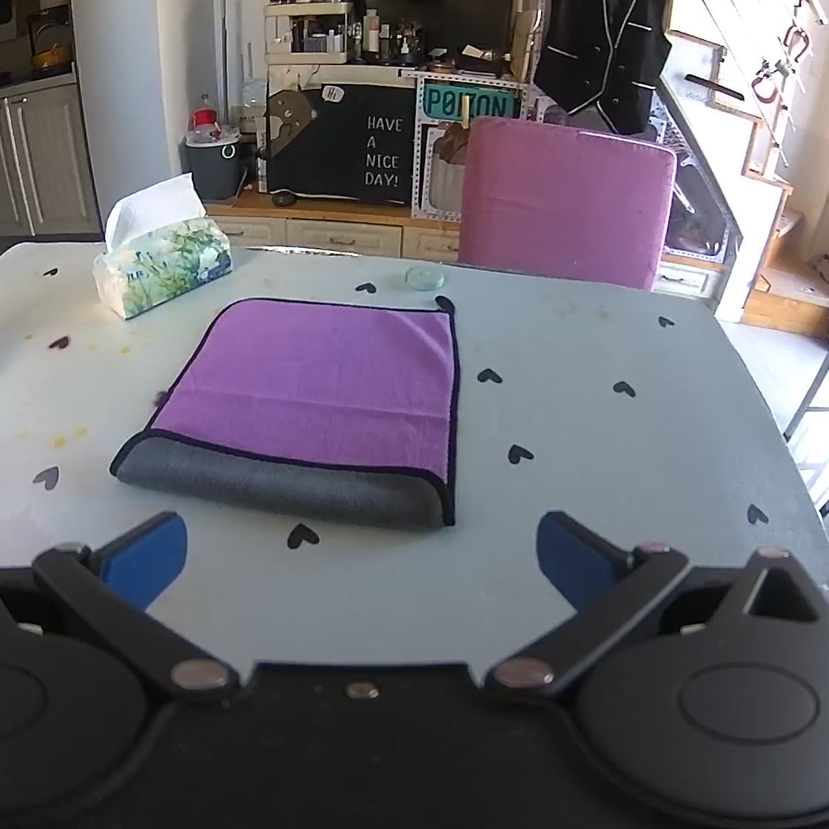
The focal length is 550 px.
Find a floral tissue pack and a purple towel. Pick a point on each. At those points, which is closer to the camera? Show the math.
Floral tissue pack: pixel (175, 259), depth ≈ 67.3 cm
Purple towel: pixel (299, 405), depth ≈ 54.1 cm
Comparison: 54.1 < 67.3
Answer: purple towel
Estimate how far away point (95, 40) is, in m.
1.764
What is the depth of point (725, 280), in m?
2.041
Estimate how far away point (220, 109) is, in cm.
229.9
